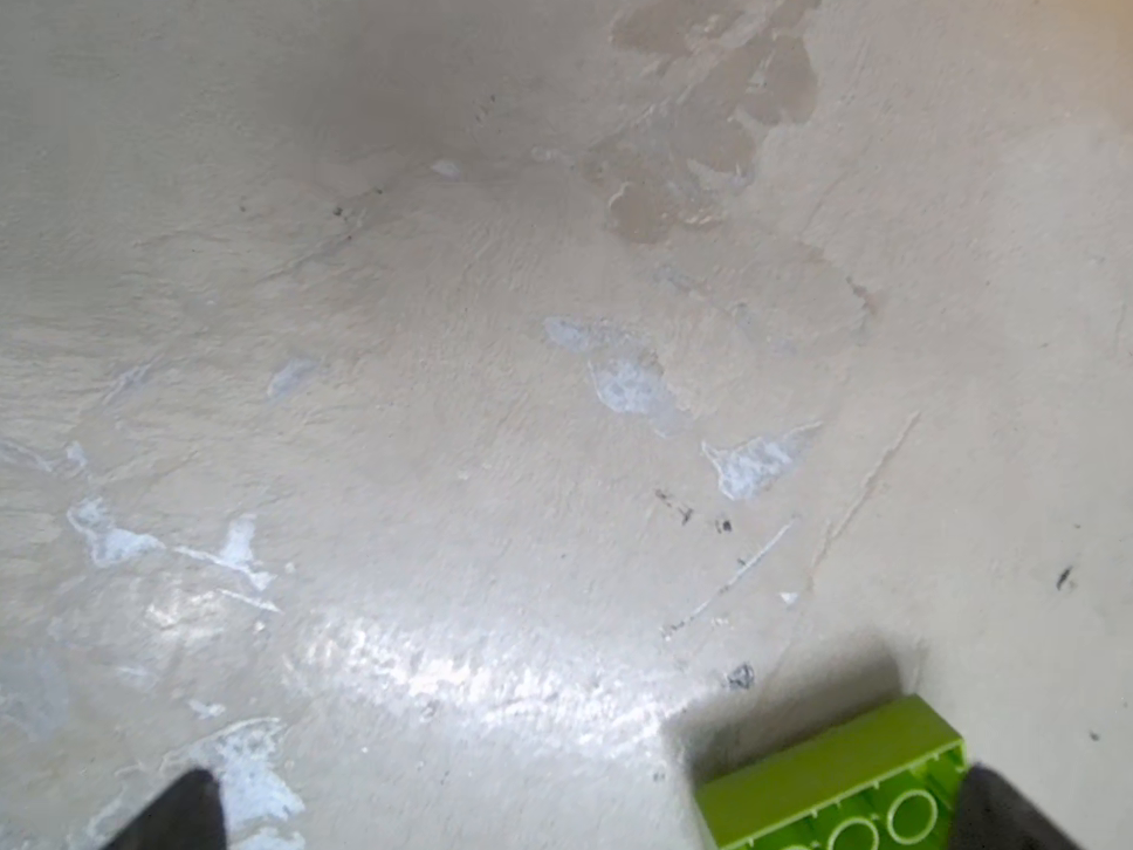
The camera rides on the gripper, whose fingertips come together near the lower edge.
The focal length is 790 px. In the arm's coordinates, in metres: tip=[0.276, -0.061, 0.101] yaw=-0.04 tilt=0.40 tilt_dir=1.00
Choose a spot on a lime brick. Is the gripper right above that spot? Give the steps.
Lime brick: pixel (832, 795)
Going straight down, the gripper lands at: (496, 543)
Error right in the image ≈ 0.075 m
Error up in the image ≈ -0.055 m
Image right, in the arm's axes = (cos(yaw), sin(yaw)) = (cos(-0.04), sin(-0.04)) = (0.999, -0.040)
Image up, in the arm's axes = (-sin(yaw), cos(yaw)) = (0.040, 0.999)
Move = error right · image right + error up · image up = 0.075 · (0.999, -0.040) + (-0.055) · (0.040, 0.999) = (0.073, -0.058) m
Target = tip + move = (0.276, -0.061) + (0.073, -0.058) = (0.349, -0.119) m
Length of the move = √(0.073² + (-0.058)²) = 0.093 m
Lined up (within 0.02 m)? 0.093 ≥ 0.02, so no
